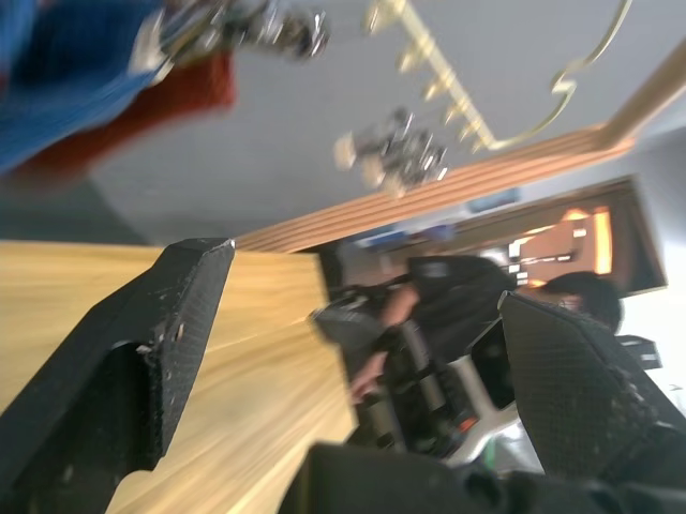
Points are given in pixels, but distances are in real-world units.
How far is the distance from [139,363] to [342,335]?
0.712ft

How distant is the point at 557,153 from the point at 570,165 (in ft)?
0.09

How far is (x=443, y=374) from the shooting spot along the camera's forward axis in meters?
0.24

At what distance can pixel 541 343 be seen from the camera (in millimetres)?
93

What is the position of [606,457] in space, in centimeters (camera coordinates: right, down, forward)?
(4.4, 3.3, 6.9)

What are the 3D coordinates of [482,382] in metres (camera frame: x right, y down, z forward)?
(0.076, 0.069, 0.230)

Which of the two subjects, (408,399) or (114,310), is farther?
(408,399)

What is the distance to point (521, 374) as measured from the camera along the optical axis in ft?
0.33

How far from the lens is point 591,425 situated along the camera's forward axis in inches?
2.89

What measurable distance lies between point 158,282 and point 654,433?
0.08m

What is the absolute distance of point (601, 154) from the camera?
660 mm

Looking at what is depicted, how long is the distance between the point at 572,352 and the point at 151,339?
0.07m

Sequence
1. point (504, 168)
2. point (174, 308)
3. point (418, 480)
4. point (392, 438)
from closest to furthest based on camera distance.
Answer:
point (418, 480)
point (174, 308)
point (392, 438)
point (504, 168)

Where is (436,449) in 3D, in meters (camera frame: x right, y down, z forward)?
(0.050, 0.102, 0.223)

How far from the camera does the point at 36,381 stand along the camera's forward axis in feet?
0.20

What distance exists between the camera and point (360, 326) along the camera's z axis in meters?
0.28

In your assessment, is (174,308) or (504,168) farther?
(504,168)

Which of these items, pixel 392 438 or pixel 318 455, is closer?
pixel 318 455

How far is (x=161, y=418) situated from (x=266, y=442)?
466 mm

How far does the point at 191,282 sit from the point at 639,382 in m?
0.08

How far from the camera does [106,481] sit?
0.214ft

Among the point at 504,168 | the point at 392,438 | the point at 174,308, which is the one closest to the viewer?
the point at 174,308

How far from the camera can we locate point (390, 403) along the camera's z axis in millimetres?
247
